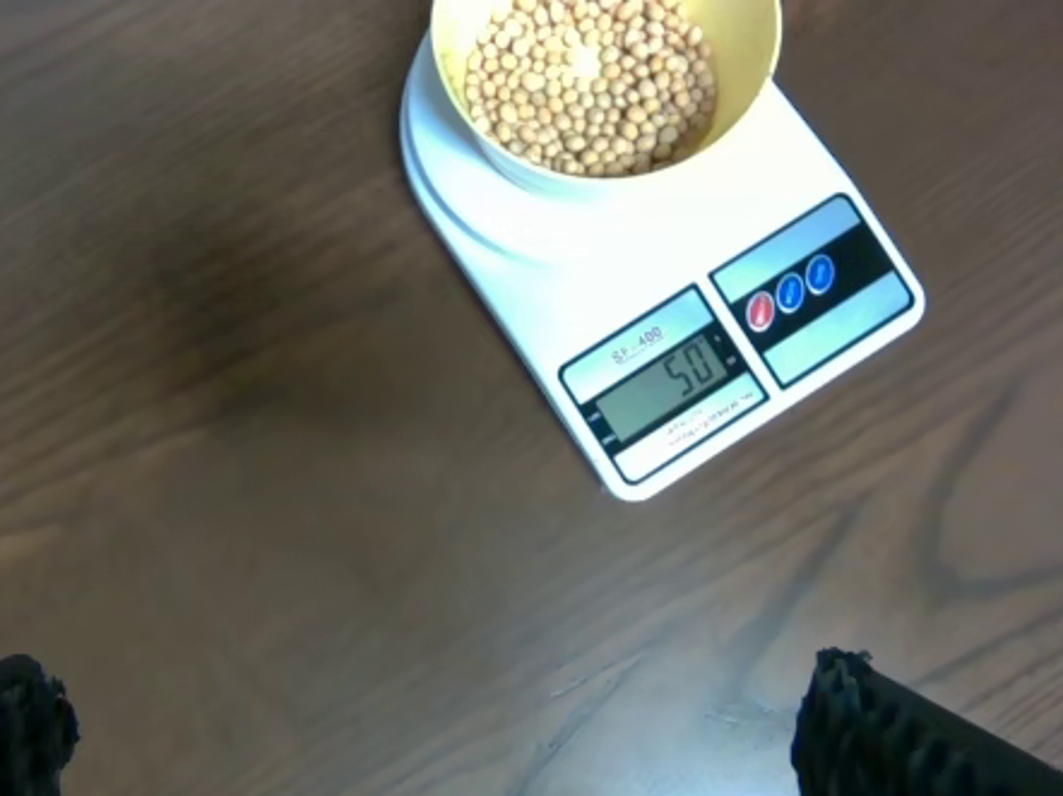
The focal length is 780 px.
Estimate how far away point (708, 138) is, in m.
0.285
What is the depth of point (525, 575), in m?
0.317
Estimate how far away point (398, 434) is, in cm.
33.0
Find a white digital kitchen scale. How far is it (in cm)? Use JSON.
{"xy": [686, 304], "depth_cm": 31.2}
